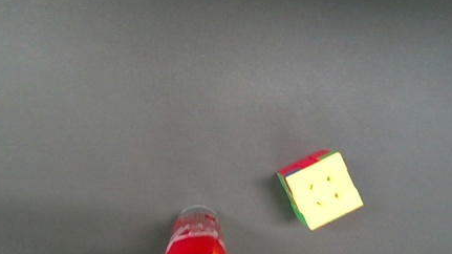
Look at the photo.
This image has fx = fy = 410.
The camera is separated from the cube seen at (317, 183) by 36.5 centimeters.
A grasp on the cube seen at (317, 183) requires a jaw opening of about 5.8 centimeters.
